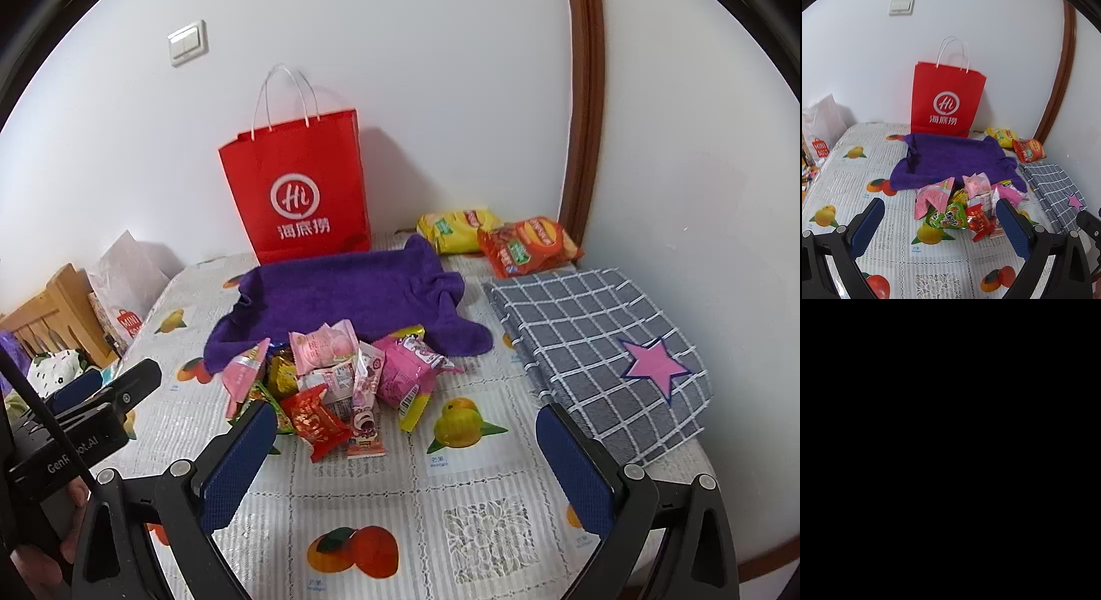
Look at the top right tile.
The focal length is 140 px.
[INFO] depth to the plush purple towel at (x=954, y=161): 45 cm
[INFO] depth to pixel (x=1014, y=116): 66 cm
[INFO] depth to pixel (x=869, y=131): 50 cm
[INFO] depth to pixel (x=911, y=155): 39 cm
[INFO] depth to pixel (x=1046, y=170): 48 cm
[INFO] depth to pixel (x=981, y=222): 25 cm
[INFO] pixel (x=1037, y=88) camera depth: 57 cm
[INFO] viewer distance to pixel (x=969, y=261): 20 cm
